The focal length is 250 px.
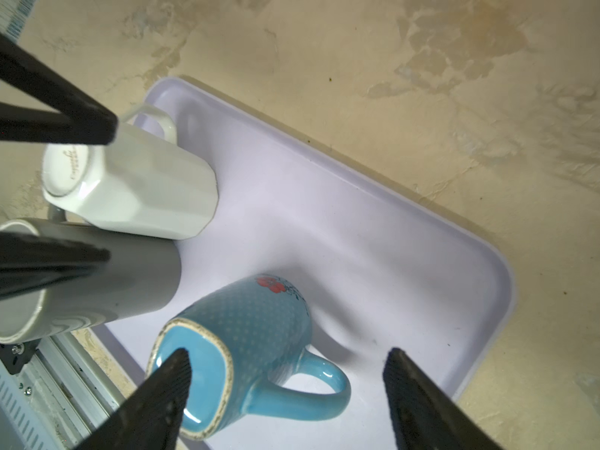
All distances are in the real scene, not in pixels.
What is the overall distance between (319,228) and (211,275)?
11.6 centimetres

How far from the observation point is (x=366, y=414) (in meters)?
0.199

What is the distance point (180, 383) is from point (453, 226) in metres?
0.195

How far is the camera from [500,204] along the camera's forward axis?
0.194m

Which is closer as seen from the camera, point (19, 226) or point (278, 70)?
point (19, 226)

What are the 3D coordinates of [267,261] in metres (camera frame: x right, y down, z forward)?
(-0.031, 0.032, 0.233)

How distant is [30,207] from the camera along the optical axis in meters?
0.337

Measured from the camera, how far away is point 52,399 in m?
0.289

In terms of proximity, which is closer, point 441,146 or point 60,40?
point 441,146

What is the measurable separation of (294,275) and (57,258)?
0.541 ft

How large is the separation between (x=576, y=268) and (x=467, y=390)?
0.106m

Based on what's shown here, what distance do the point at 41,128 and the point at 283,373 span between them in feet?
0.557

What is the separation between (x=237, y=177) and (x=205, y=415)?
0.184m

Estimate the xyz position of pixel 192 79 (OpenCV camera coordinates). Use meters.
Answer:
(-0.124, -0.156, 0.283)

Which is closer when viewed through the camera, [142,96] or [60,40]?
[142,96]

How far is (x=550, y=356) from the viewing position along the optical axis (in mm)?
178

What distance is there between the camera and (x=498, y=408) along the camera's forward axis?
182 millimetres

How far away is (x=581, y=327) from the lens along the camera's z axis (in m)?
0.175

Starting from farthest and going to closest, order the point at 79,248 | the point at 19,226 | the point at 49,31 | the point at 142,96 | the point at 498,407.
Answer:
1. the point at 49,31
2. the point at 142,96
3. the point at 498,407
4. the point at 19,226
5. the point at 79,248

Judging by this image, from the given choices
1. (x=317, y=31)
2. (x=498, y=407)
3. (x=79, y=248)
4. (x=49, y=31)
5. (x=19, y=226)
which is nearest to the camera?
(x=79, y=248)

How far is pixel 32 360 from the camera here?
305mm

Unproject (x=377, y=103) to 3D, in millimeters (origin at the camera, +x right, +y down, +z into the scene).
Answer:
(67, -99, 225)

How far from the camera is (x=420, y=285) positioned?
0.653 ft
